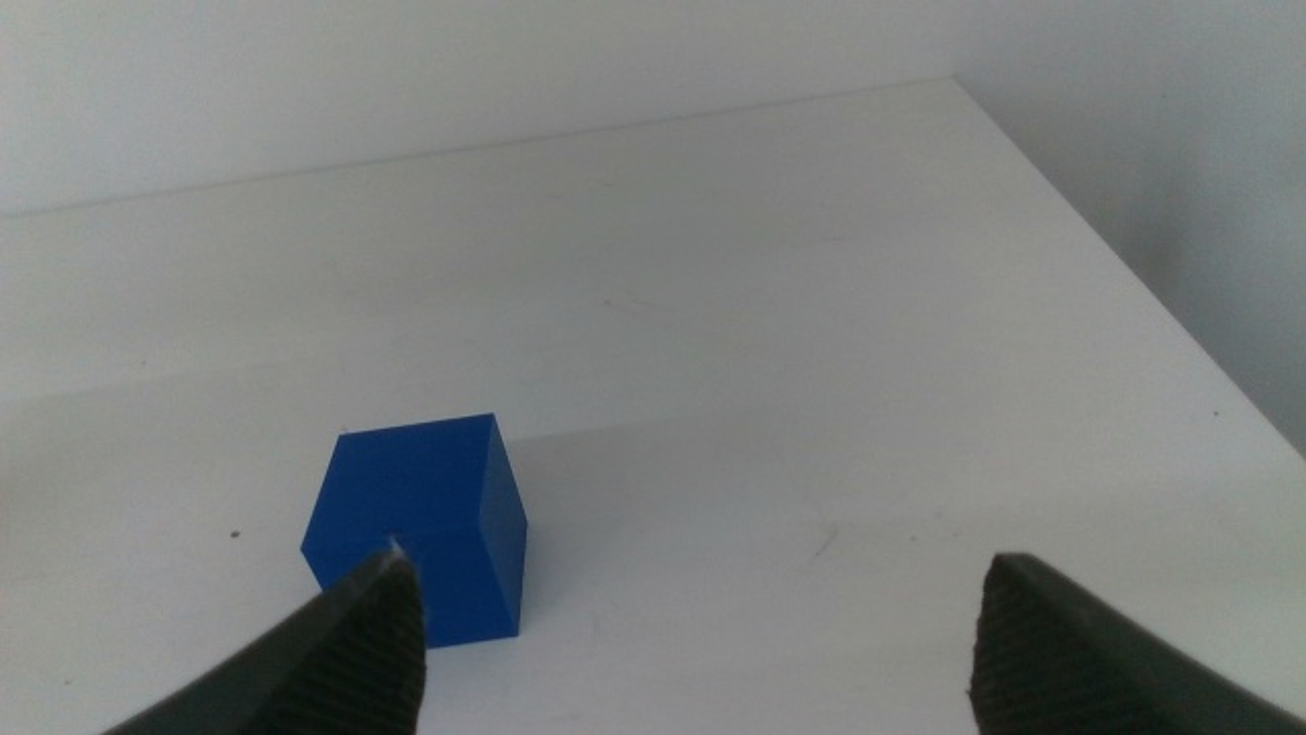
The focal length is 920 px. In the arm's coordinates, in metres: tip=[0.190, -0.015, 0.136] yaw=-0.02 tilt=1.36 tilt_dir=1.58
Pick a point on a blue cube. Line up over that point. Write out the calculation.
Blue cube: pixel (419, 529)
Spot straight below the gripper: below the picture
Offset right in the picture ≈ -0.078 m
Offset up in the picture ≈ 0.104 m
Picture right, in the arm's axes = (cos(yaw), sin(yaw)) = (cos(-0.02), sin(-0.02)) = (1.000, -0.020)
Picture up, in the arm's axes = (-sin(yaw), cos(yaw)) = (0.020, 1.000)
Move = offset right * picture right + offset up * picture up = -0.078 * (1.000, -0.020) + 0.104 * (0.020, 1.000) = (-0.076, 0.106) m
New position = tip + move = (0.190, -0.015) + (-0.076, 0.106) = (0.114, 0.091) m
Distance to move = sqrt((-0.076)^2 + 0.106^2) = 0.130 m
Lined up already (within 0.02 m)? 0.130 >= 0.02, so no
